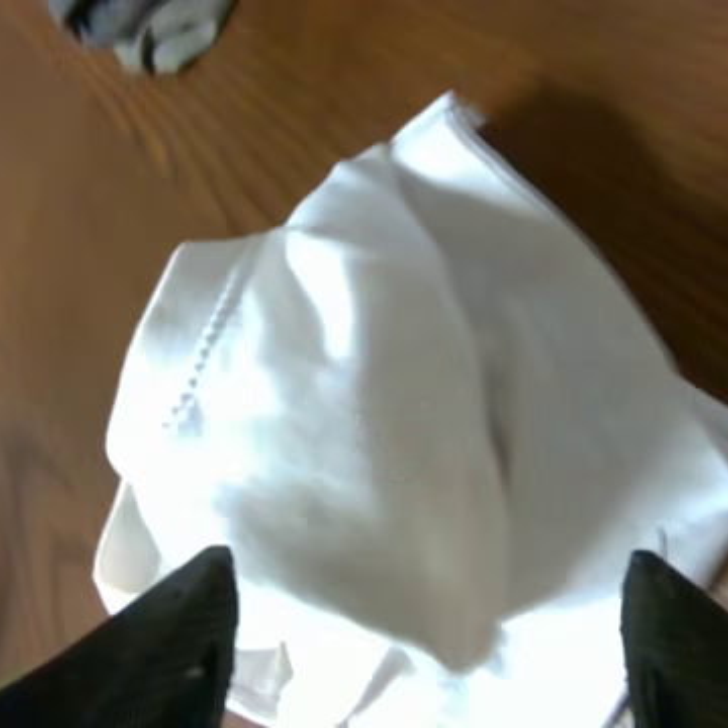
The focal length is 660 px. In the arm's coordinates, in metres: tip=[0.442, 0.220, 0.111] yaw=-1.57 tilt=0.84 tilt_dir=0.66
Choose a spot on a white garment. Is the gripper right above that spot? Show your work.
White garment: at (411, 417)
Where the gripper would land: (619, 558)
Gap right in the picture ≈ -0.035 m
Gap up in the picture ≈ 0.033 m
Picture right, in the arm's axes = (cos(yaw), sin(yaw)) = (cos(-1.57), sin(-1.57)) = (0.001, -1.000)
Picture up, in the arm's axes = (-sin(yaw), cos(yaw)) = (1.000, 0.001)
Move = gap right · picture right + gap up · picture up = -0.035 · (0.001, -1.000) + 0.033 · (1.000, 0.001) = (0.033, 0.035) m
New position = tip + move = (0.442, 0.220) + (0.033, 0.035) = (0.475, 0.255) m
Distance to move = √(0.033² + 0.035²) = 0.048 m
Lined up (within 0.02 m)? 0.048 ≥ 0.02, so no
